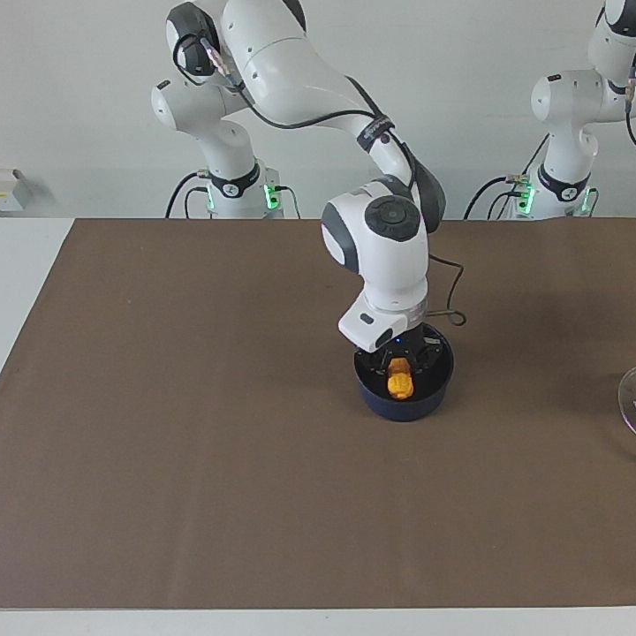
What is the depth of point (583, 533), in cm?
84.0
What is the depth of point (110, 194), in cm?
198.7
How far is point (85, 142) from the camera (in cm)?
180.7
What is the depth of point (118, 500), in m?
0.86
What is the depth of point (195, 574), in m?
0.80
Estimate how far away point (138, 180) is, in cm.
193.7
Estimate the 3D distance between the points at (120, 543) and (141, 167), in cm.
145.7
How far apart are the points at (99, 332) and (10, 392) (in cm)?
17.6
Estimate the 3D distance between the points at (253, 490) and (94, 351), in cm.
42.8
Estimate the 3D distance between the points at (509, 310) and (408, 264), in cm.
49.2
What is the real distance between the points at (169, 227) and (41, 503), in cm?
61.6
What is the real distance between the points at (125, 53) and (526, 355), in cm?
142.0
